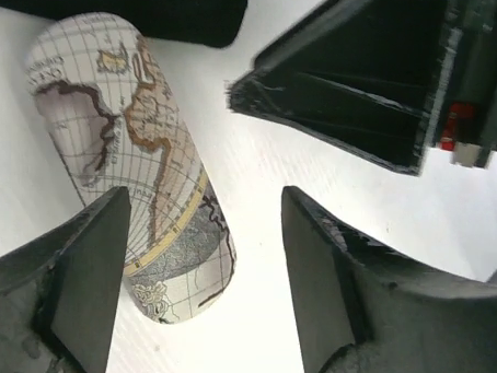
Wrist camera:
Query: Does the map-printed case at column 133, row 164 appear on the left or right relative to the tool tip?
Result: Hmm, left.
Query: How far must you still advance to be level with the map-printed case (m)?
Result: Around 0.033 metres forward.
